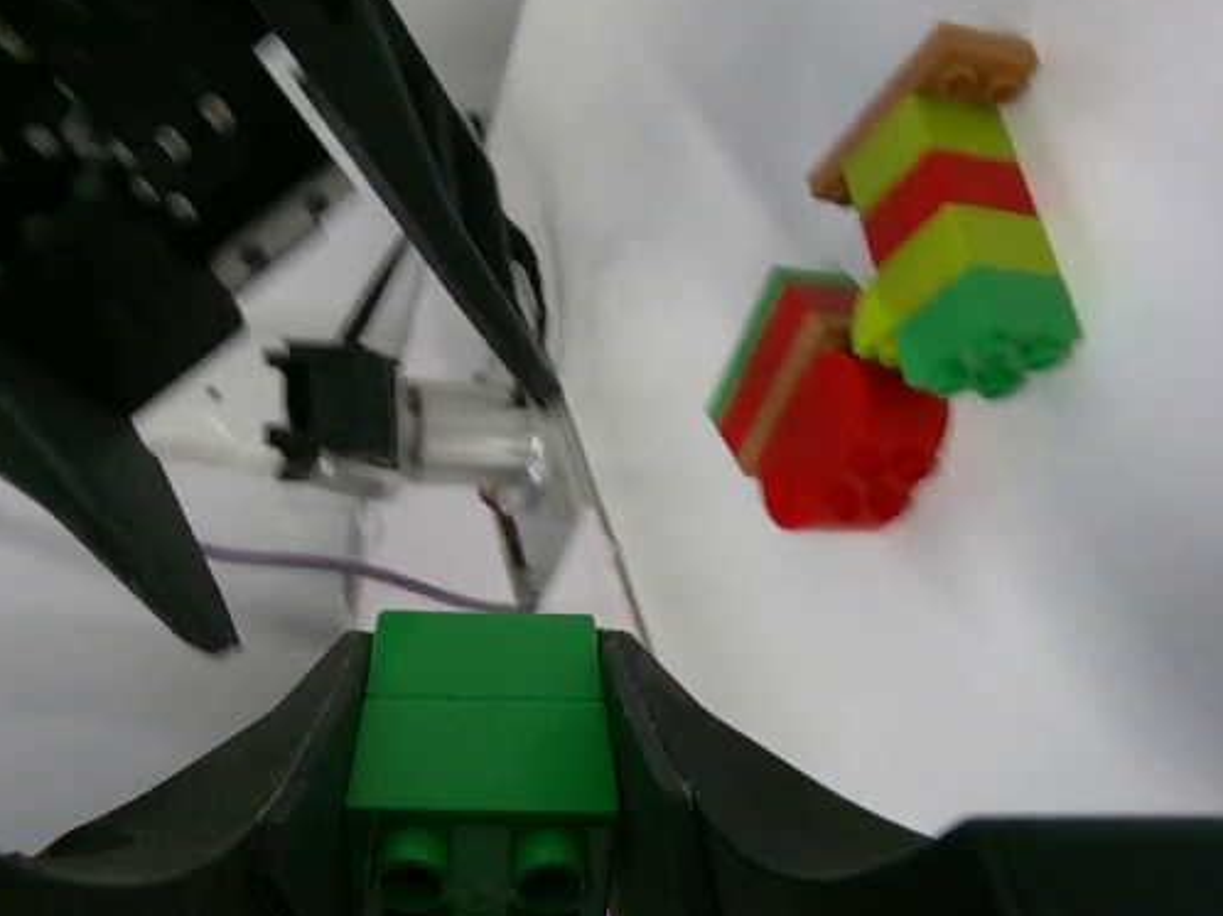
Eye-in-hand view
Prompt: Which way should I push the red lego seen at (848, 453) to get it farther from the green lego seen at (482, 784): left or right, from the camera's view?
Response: right

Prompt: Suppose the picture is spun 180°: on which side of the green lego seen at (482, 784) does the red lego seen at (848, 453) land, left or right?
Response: left

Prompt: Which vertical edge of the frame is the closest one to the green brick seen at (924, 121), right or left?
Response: right

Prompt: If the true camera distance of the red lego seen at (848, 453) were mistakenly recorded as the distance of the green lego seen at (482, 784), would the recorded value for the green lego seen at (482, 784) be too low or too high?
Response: too high

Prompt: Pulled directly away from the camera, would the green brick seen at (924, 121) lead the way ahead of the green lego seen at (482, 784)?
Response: yes

